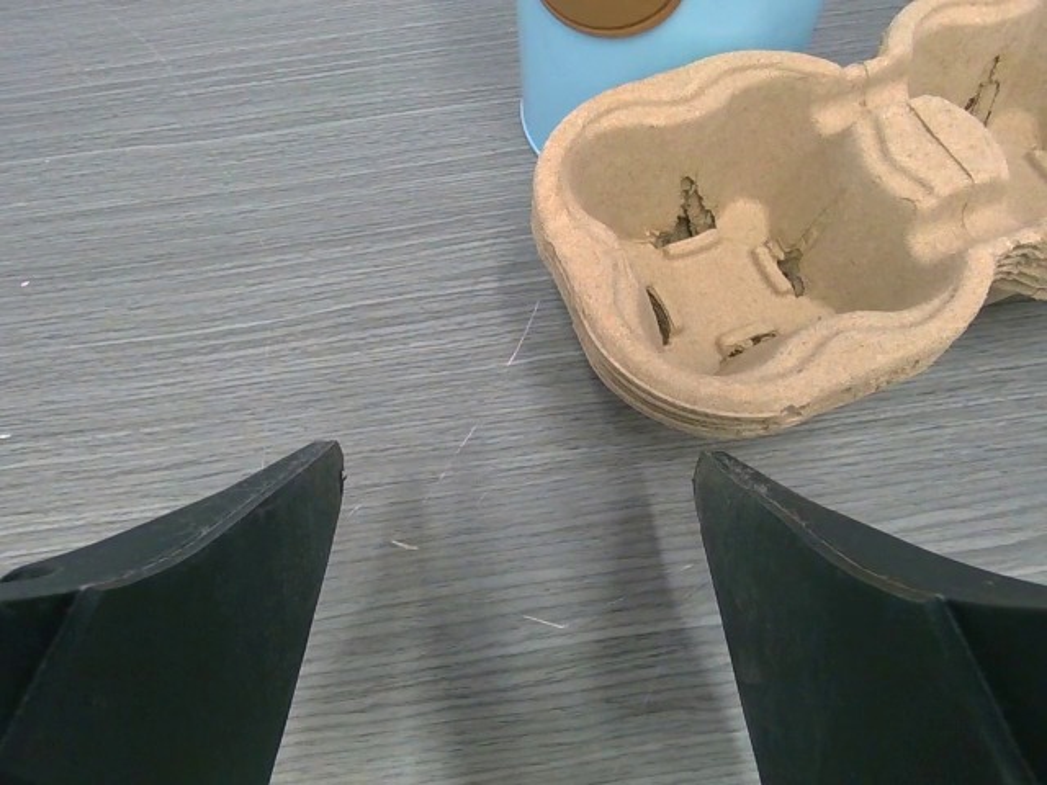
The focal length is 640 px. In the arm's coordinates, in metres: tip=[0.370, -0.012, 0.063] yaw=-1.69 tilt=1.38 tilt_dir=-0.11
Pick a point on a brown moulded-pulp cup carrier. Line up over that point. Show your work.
Brown moulded-pulp cup carrier: pixel (772, 229)
Spot straight below the gripper: (524, 530)
Gap right in the picture ≈ 0.081 m
Gap up in the picture ≈ 0.088 m
Picture right, in the arm's axes = (cos(yaw), sin(yaw)) = (cos(-1.69), sin(-1.69)) = (-0.119, -0.993)
Picture up, in the arm's axes = (-sin(yaw), cos(yaw)) = (0.993, -0.119)
Move = gap right × picture right + gap up × picture up = 0.081 × (-0.119, -0.993) + 0.088 × (0.993, -0.119) = (0.078, -0.091) m
New position = tip + move = (0.370, -0.012) + (0.078, -0.091) = (0.448, -0.103) m
Distance to move = √(0.078² + (-0.091)²) = 0.120 m
Lined up to begin with (within 0.02 m)? 0.120 ≥ 0.02, so no
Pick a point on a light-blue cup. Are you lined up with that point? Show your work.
Light-blue cup: pixel (568, 66)
Spot straight below the gripper: (524, 530)
Gap right in the picture ≈ 0.016 m
Gap up in the picture ≈ 0.133 m
Picture right, in the arm's axes = (cos(yaw), sin(yaw)) = (cos(-1.69), sin(-1.69)) = (-0.119, -0.993)
Picture up, in the arm's axes = (-sin(yaw), cos(yaw)) = (0.993, -0.119)
Move = gap right × picture right + gap up × picture up = 0.016 × (-0.119, -0.993) + 0.133 × (0.993, -0.119) = (0.130, -0.032) m
New position = tip + move = (0.370, -0.012) + (0.130, -0.032) = (0.500, -0.044) m
Distance to move = √(0.130² + (-0.032)²) = 0.134 m
Lined up (within 0.02 m)? 0.134 ≥ 0.02, so no
